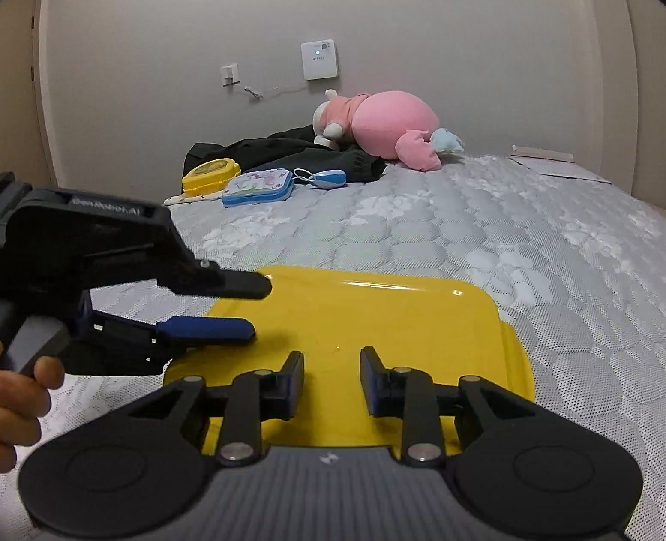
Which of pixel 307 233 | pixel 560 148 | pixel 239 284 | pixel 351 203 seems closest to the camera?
pixel 239 284

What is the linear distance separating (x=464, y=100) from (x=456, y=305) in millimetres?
1131

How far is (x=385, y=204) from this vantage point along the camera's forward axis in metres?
0.57

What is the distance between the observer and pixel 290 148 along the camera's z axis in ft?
2.90

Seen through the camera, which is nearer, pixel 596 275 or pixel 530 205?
pixel 596 275

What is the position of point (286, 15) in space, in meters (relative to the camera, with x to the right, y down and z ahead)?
(-0.180, -1.007, 0.942)

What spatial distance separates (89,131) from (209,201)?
1425 mm

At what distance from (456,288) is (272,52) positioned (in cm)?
126.3

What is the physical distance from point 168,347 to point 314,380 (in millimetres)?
96

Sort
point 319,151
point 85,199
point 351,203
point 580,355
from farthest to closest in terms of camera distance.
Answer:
1. point 319,151
2. point 351,203
3. point 580,355
4. point 85,199

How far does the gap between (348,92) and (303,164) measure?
57.0 centimetres

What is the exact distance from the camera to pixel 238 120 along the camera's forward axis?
1212 mm

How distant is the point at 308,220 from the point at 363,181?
253 mm

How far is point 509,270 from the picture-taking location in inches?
13.46

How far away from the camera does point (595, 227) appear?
436 millimetres

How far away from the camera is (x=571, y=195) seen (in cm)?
59.7

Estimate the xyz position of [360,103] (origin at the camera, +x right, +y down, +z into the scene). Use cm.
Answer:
(8.7, -52.8, 90.3)

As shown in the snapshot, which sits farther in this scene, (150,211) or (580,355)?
(580,355)

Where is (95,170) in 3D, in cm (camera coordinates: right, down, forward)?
(-141.5, -61.4, 144.6)

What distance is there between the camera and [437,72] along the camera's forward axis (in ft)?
3.18

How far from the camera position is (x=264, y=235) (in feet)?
1.63

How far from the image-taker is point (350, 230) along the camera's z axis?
0.48 meters
